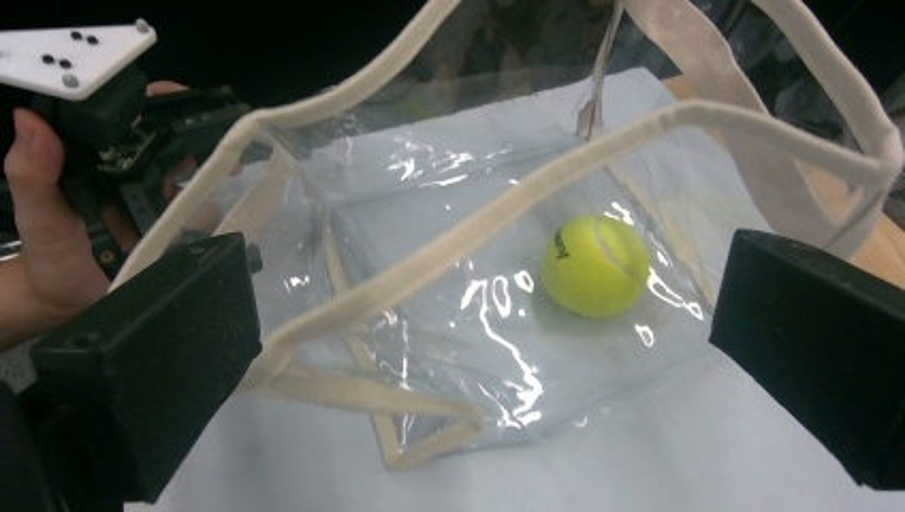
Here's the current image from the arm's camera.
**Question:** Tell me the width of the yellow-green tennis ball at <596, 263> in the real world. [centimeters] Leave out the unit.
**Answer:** 6.6

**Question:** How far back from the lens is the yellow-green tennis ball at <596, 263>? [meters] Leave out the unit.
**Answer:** 0.285

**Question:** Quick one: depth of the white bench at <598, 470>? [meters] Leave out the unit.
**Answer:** 0.269

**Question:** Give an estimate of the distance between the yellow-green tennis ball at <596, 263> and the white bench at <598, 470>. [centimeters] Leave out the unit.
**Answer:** 12.2

